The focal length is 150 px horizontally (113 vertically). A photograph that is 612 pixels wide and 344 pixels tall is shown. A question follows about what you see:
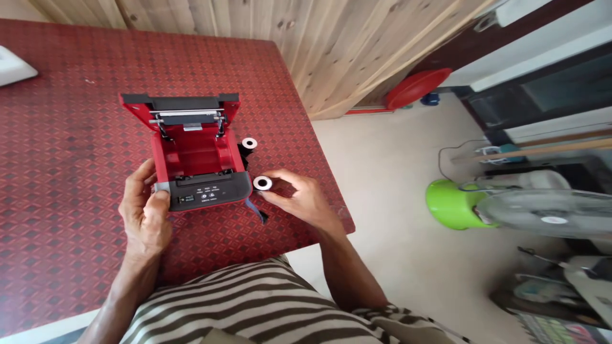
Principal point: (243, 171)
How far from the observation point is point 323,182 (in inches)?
14.18

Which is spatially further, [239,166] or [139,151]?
[139,151]

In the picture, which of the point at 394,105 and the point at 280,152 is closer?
the point at 280,152

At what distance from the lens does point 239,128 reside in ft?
1.15

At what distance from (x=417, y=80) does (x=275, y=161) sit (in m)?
1.94

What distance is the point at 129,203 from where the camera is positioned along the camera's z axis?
187 millimetres

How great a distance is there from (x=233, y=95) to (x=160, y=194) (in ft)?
0.57

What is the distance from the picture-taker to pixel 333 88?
2.993ft

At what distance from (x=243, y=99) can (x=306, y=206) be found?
34.6cm

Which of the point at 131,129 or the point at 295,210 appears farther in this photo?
the point at 131,129

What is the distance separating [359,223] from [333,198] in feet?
4.96

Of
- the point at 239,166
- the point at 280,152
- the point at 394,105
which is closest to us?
the point at 239,166

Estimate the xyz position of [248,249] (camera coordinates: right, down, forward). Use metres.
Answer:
(0.010, 0.193, 0.285)

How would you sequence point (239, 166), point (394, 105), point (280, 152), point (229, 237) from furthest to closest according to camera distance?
point (394, 105)
point (280, 152)
point (229, 237)
point (239, 166)

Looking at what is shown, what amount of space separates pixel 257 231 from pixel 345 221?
0.690 ft

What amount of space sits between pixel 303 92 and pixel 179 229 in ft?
3.46

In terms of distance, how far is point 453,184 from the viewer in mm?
1507

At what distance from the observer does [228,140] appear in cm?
24.3

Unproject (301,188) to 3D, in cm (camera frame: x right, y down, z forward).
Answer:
(8.9, 3.6, 23.2)

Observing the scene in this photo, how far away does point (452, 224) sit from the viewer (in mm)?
1414

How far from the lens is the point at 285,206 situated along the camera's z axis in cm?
23.9

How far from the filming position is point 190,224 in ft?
0.91

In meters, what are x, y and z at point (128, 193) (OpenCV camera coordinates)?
(-0.142, 0.037, 0.190)
